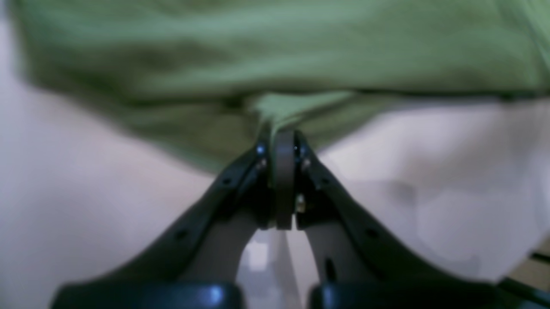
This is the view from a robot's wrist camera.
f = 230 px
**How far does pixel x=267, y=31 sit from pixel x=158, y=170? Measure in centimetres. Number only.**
10.5

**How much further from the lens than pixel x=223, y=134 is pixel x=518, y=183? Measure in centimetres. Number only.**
2.1

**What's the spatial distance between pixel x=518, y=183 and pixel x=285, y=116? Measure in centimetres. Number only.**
16.4

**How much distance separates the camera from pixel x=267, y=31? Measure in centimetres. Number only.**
13.4

